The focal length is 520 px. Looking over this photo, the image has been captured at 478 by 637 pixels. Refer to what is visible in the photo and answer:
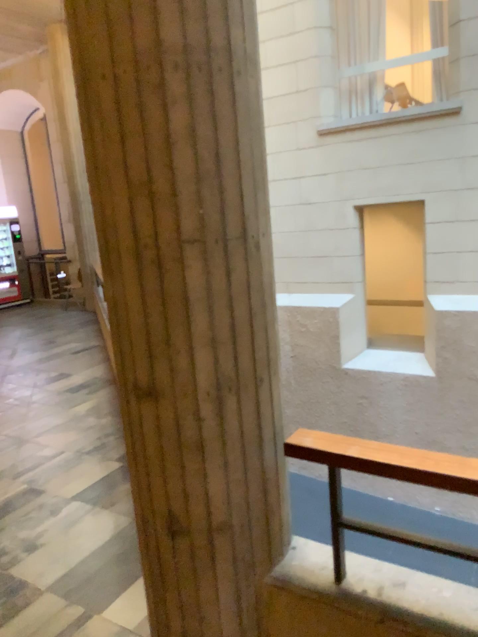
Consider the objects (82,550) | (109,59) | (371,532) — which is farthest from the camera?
(82,550)

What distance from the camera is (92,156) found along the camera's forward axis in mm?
1452

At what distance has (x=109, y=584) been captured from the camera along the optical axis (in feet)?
7.63

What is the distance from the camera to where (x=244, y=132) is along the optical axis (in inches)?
56.3

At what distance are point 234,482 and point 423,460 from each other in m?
0.54

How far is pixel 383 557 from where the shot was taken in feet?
5.52

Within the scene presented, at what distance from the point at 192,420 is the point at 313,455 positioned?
37 cm

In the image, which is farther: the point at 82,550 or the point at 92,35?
the point at 82,550

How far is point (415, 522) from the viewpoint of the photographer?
1.51 meters

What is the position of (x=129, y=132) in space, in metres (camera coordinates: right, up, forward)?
(-0.28, 0.47, 1.36)

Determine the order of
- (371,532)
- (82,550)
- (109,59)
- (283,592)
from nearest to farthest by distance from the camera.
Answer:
(109,59), (371,532), (283,592), (82,550)

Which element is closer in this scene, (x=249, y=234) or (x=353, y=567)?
(x=249, y=234)

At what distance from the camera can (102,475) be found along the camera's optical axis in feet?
10.9

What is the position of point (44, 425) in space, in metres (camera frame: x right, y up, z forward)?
(-1.58, -0.93, 4.26)

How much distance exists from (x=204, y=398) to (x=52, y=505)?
2.04 metres

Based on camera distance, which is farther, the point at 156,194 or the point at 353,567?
the point at 353,567

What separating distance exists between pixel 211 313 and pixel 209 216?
27cm

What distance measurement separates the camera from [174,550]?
5.29 feet

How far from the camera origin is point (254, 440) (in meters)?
1.57

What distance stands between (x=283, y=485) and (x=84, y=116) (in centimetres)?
128

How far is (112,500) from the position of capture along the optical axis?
3.01 m

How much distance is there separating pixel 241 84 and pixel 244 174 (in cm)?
24

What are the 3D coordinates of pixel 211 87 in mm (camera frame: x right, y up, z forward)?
(-68, 583, 1355)
